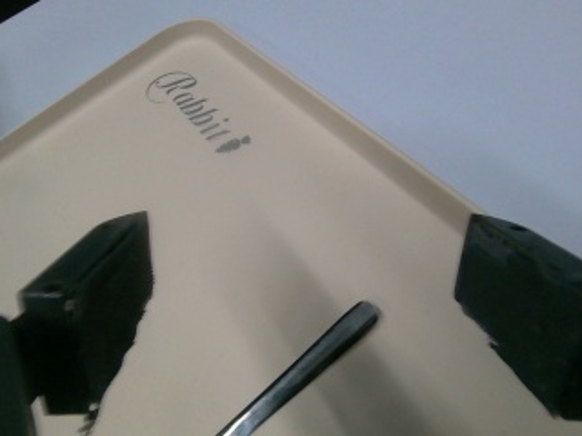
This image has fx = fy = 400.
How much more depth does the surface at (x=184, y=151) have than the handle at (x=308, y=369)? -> The depth gap between the handle at (x=308, y=369) and the farther surface at (x=184, y=151) is 0.076 m.
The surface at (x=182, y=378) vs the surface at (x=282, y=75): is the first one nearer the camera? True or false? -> true
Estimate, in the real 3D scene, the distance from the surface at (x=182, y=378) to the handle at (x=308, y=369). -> distance from the surface at (x=182, y=378) to the handle at (x=308, y=369) is roughly 0.051 m
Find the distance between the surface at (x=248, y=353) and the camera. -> Looking through the camera, the surface at (x=248, y=353) is about 0.155 m away.
